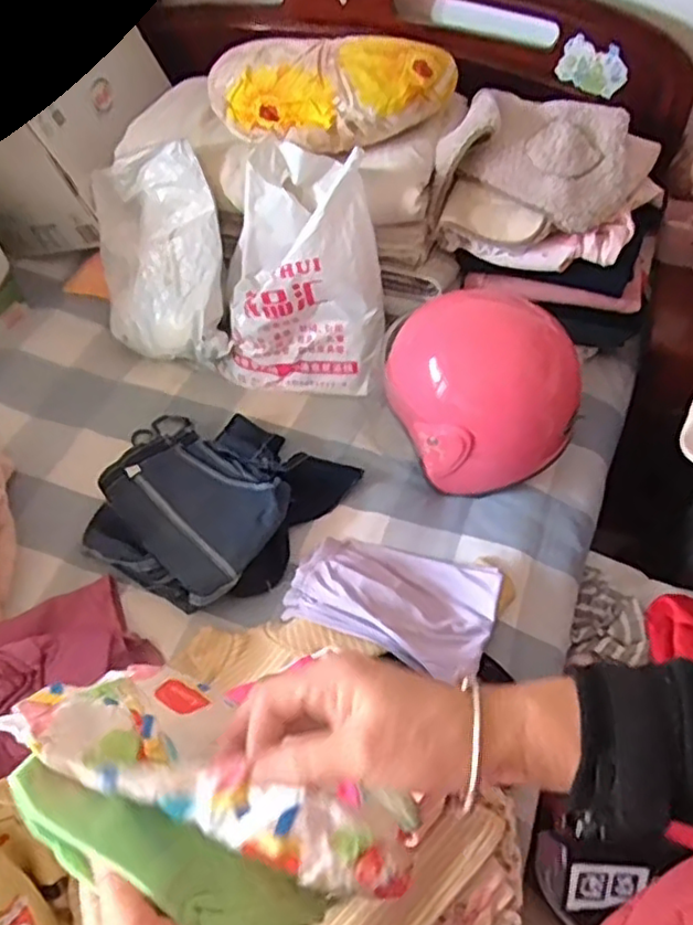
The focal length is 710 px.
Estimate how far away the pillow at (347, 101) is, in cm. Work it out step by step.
Edge pixels: (208, 98), (455, 89)
Actual span ≈ 35.7 cm
Apparent span = √((455 − 208)² + (98 − 89)²) = 247 px
Distance = focal length × actual span ÷ apparent span = 710 × 35.7 ÷ 247 = 102.6 cm
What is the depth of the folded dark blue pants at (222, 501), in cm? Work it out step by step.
Edge pixels: (102, 472), (284, 572)
Actual span ≈ 28.3 cm
Apparent span = √((284 − 102)² + (572 − 472)²) = 208 px
Distance = focal length × actual span ÷ apparent span = 710 × 28.3 ÷ 208 = 96.6 cm
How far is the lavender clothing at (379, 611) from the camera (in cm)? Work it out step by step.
Edge pixels: (299, 565), (491, 636)
Actual span ≈ 24.7 cm
Apparent span = √((491 − 299)² + (636 − 565)²) = 205 px
Distance = focal length × actual span ÷ apparent span = 710 × 24.7 ÷ 205 = 85.5 cm
